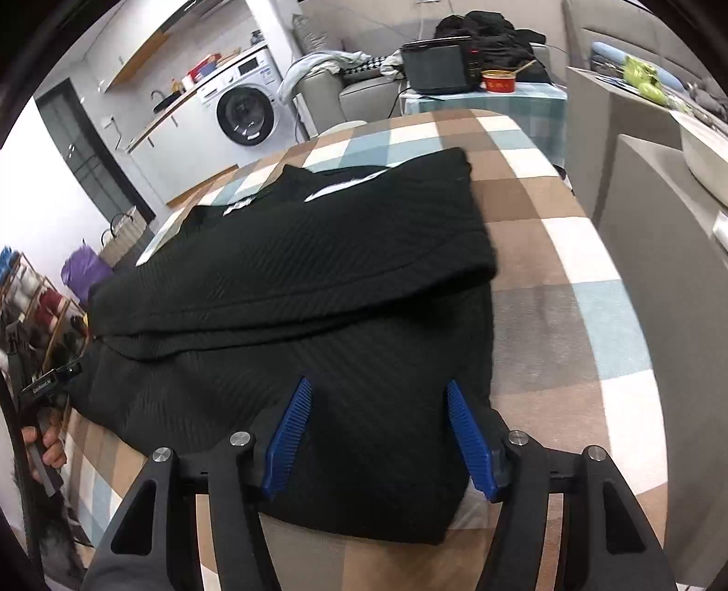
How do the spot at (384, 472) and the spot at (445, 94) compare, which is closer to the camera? Between the spot at (445, 94) and the spot at (384, 472), the nearer to the camera turns out to be the spot at (384, 472).
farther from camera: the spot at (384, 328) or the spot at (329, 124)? Looking at the spot at (384, 328) and the spot at (329, 124), the one further back is the spot at (329, 124).
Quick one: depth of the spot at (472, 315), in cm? Relative to the camera, the spot at (472, 315) sits at a depth of 14.6cm.
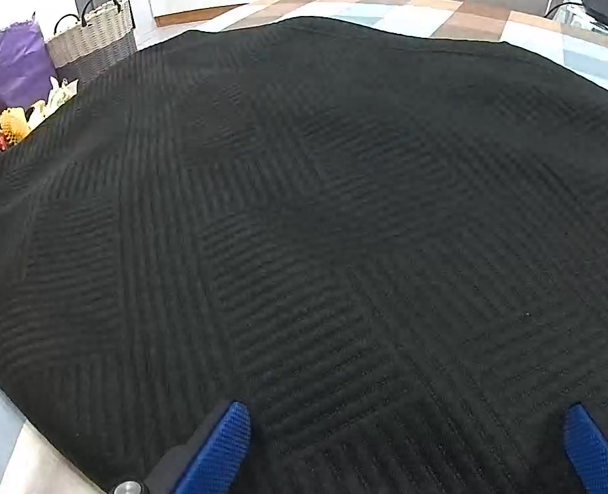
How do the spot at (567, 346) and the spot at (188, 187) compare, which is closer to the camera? Between the spot at (188, 187) and the spot at (567, 346), the nearer to the camera turns out to be the spot at (567, 346).
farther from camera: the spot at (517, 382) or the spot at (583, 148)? Looking at the spot at (517, 382) and the spot at (583, 148), the one further back is the spot at (583, 148).
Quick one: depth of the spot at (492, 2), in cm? Relative to the camera, the spot at (492, 2) sits at a depth of 142.4cm.
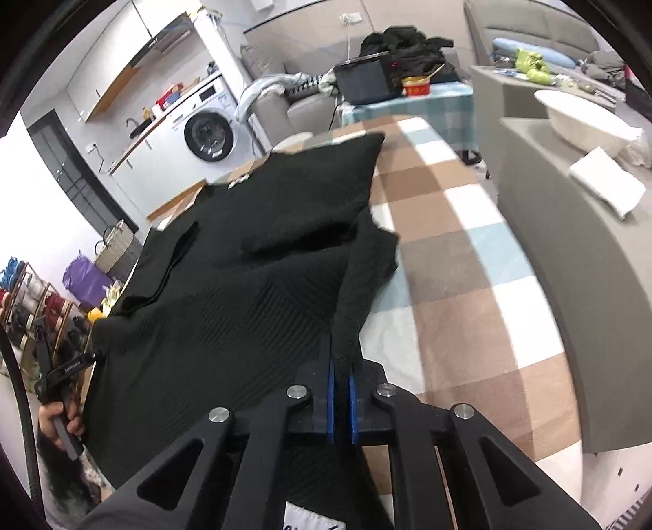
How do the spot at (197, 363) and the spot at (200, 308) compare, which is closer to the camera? Between the spot at (200, 308) and the spot at (197, 363), the nearer to the camera turns out to be the spot at (197, 363).
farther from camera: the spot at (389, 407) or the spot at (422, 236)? Looking at the spot at (389, 407) and the spot at (422, 236), the one further back is the spot at (422, 236).
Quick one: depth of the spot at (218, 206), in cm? Relative to the camera, the spot at (218, 206) sits at a depth of 44.5cm.
